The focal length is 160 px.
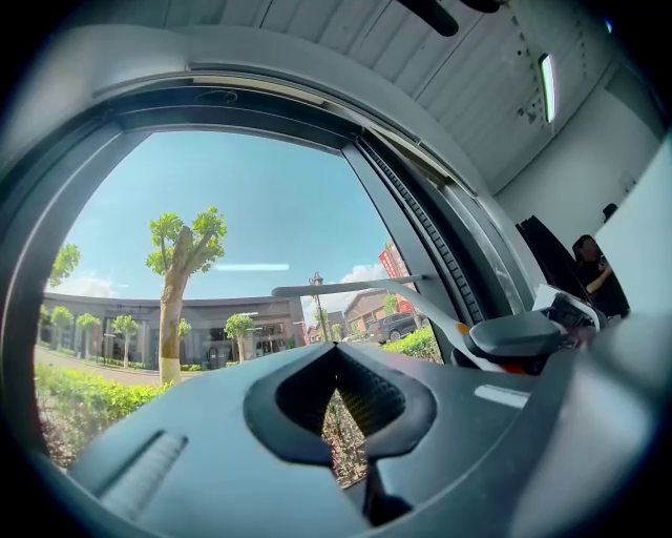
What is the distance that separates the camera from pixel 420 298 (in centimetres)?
12.9

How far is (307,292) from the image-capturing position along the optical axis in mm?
155

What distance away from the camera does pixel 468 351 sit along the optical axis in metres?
0.08
